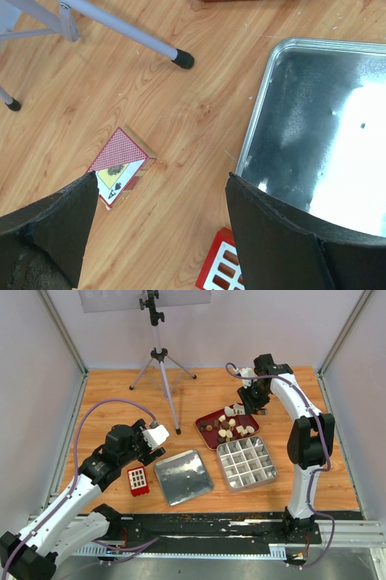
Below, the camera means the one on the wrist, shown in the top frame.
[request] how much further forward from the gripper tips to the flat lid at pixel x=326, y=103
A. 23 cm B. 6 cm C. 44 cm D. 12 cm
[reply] D
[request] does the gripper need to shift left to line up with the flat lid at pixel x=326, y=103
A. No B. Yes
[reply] A
